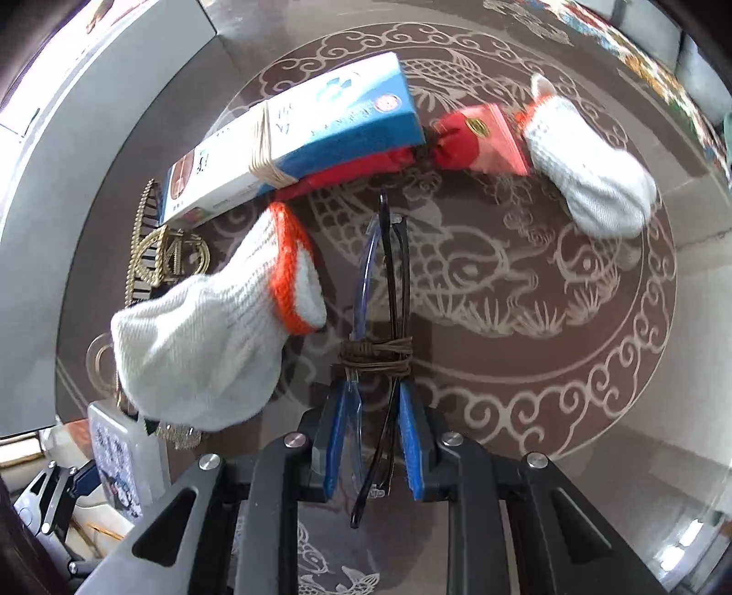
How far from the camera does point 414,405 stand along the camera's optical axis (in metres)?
0.098

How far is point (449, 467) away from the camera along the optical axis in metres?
0.068

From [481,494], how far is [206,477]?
0.070 metres

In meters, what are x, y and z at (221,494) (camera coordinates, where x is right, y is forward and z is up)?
(-0.039, 0.055, -0.047)

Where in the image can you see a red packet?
[481,137]

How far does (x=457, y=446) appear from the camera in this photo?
2.87 inches

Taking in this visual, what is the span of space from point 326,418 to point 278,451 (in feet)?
0.070

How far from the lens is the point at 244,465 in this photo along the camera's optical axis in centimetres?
6.8

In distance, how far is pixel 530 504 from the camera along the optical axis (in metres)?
0.050

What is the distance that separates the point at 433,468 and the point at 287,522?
0.042 meters

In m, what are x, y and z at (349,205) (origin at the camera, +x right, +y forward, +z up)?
(-0.013, 0.160, 0.065)

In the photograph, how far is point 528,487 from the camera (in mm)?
54

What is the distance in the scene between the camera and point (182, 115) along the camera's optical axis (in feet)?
0.608

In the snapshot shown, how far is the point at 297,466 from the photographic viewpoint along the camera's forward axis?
6.9cm

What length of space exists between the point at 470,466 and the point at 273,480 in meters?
0.051

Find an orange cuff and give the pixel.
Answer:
(285, 276)
